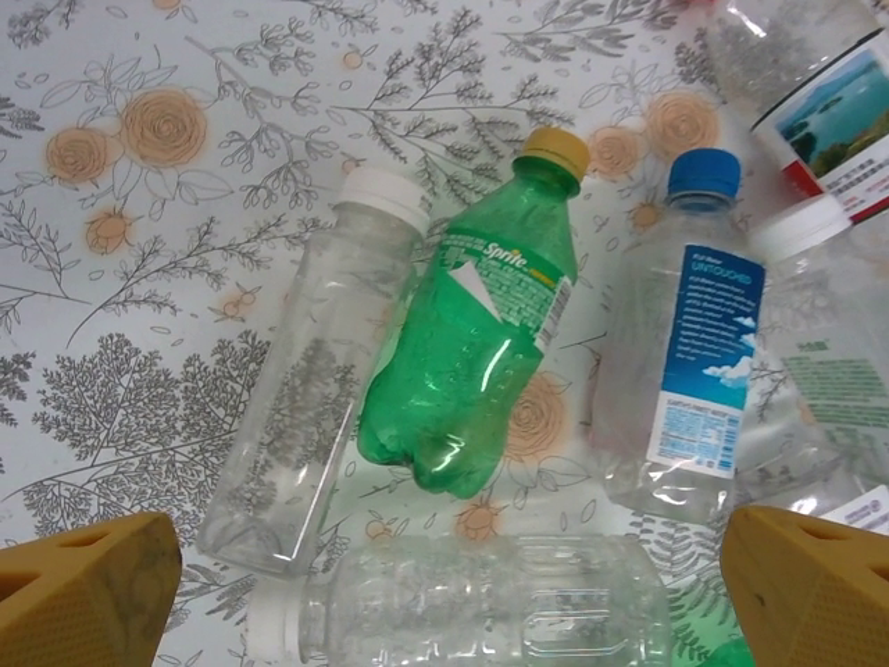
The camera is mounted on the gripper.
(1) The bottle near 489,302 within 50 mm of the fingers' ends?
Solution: No.
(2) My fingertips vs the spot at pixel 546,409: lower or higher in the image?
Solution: Lower.
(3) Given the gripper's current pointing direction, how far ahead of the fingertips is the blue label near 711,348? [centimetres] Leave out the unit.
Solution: 12.6
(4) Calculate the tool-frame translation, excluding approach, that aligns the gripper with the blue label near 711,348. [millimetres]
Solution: right by 106 and down by 27
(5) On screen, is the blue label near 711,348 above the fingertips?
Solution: Yes.
